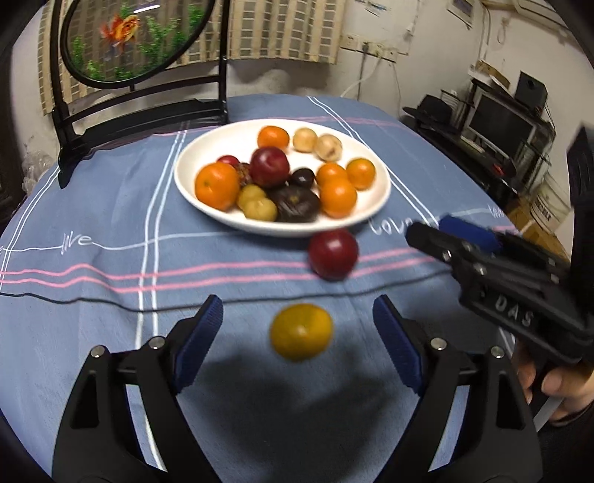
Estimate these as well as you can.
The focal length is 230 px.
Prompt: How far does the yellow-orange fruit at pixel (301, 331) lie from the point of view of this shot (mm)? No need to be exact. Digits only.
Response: 126

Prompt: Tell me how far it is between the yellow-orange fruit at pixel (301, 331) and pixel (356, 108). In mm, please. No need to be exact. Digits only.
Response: 549

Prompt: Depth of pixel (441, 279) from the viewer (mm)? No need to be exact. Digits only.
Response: 193

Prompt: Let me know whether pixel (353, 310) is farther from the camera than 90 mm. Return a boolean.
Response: true

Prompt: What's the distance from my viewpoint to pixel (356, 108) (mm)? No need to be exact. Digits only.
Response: 496

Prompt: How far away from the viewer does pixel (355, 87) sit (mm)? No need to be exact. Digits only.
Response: 948

